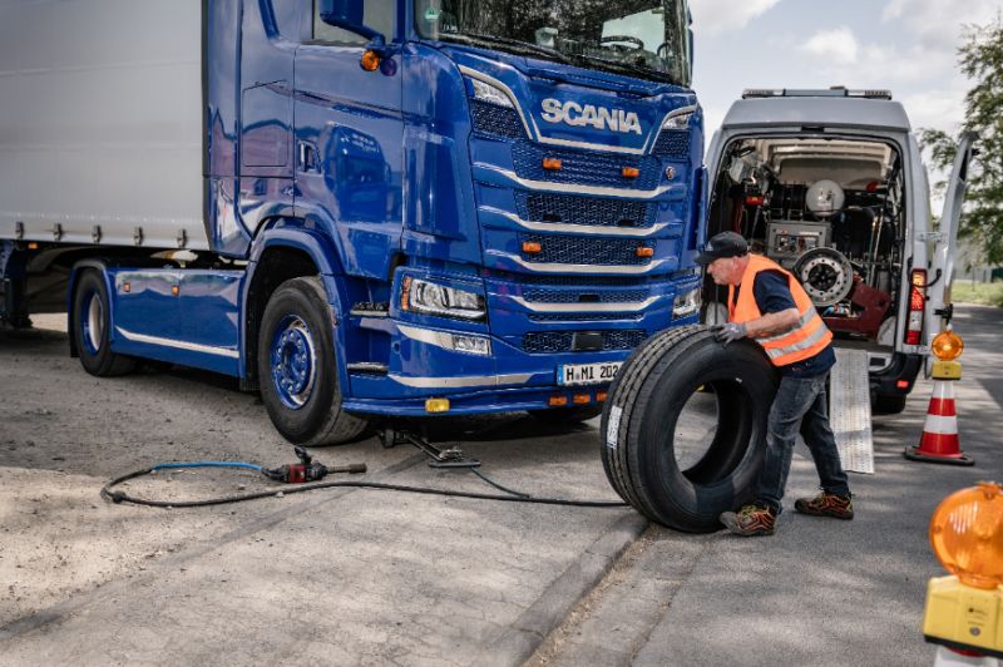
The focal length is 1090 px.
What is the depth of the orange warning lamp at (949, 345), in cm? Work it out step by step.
Edge pixels: (930, 345), (963, 345)
True span ≈ 22.9 cm
Apparent span = 963 − 930 = 33 px
Distance = focal length × true span / apparent span = 1090 × 22.9 / 33 = 756.4 cm
